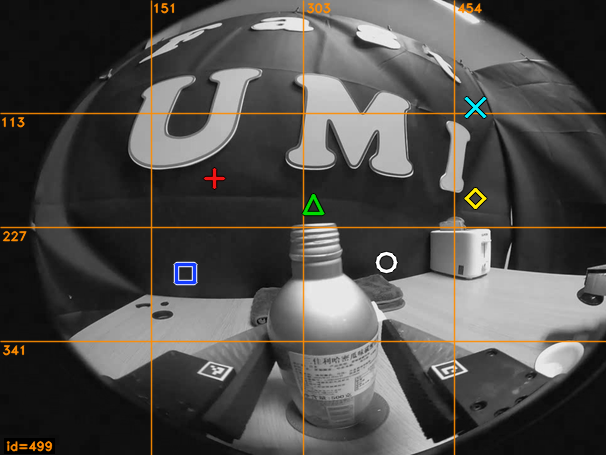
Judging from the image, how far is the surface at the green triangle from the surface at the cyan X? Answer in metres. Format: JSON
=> {"answer_m": 0.719}
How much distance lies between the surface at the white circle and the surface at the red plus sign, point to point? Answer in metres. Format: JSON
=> {"answer_m": 0.499}
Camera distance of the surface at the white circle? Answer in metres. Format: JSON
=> {"answer_m": 0.499}
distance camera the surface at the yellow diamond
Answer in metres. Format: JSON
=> {"answer_m": 0.470}
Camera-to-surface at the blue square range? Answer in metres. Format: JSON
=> {"answer_m": 0.419}
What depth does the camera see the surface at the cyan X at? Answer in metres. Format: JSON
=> {"answer_m": 0.388}
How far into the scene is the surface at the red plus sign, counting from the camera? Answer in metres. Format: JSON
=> {"answer_m": 0.436}
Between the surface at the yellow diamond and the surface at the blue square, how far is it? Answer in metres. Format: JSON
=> {"answer_m": 0.871}
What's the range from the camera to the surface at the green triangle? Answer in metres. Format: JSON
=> {"answer_m": 0.483}
